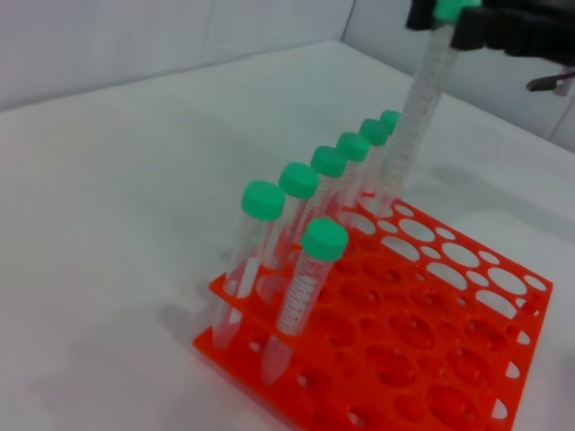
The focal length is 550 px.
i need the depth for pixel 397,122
approximately 39.5 centimetres

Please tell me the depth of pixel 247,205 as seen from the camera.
approximately 26.9 centimetres

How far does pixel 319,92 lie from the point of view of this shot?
approximately 74.7 centimetres

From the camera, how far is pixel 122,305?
approximately 34.3 centimetres

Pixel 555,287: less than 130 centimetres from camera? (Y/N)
Y

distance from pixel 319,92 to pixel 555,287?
approximately 38.8 centimetres

